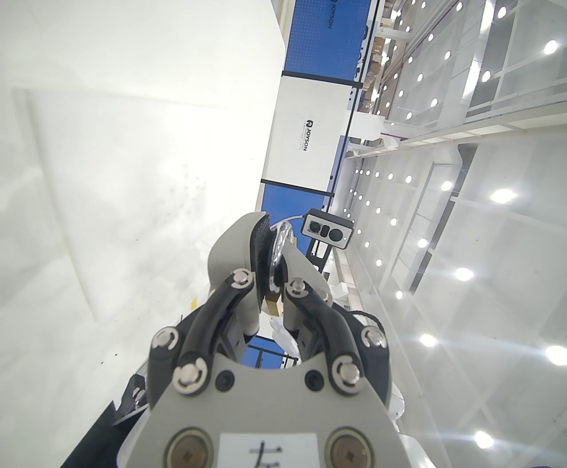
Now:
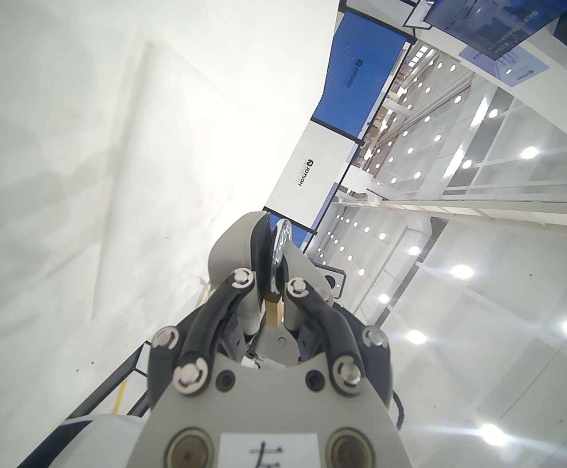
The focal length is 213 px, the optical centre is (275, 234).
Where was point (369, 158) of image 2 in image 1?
[376, 99]
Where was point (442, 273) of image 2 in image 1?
[481, 203]
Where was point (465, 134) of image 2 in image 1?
[477, 44]
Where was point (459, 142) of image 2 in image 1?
[471, 54]
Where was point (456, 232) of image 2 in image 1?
[489, 155]
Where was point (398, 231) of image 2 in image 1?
[425, 169]
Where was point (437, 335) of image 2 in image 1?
[486, 268]
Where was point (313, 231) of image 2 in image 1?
[330, 193]
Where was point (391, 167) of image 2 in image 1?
[403, 102]
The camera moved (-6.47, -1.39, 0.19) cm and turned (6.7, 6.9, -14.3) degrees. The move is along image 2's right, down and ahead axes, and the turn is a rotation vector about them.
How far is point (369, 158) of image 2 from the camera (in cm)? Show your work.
In image 1: (376, 99)
Lens distortion: small
Without the rotation = (376, 99) rotated by (-6.7, -6.9, 14.3) degrees = (365, 160)
Shift in x = 365 - 369 = -4 px, too small to triangulate
Estimated depth ≈ 1303.9 cm
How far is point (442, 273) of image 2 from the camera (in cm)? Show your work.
In image 1: (481, 203)
Lens distortion: too large to triangulate
Estimated depth ≈ 695.5 cm
